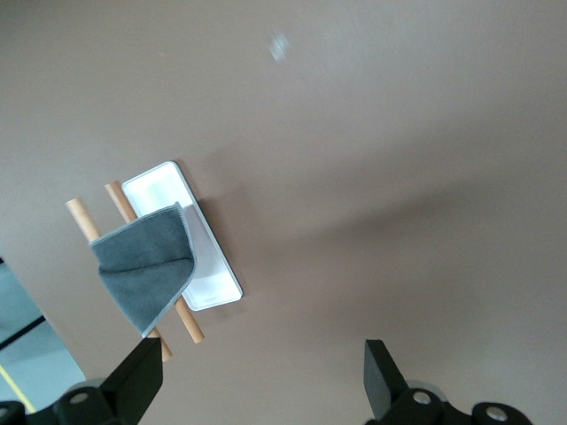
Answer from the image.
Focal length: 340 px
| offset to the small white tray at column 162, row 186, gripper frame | left: 17.8 cm; up: 7.6 cm; forward: 36.2 cm |
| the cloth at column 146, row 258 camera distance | 43.8 cm |
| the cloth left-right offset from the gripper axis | left: 16.9 cm |
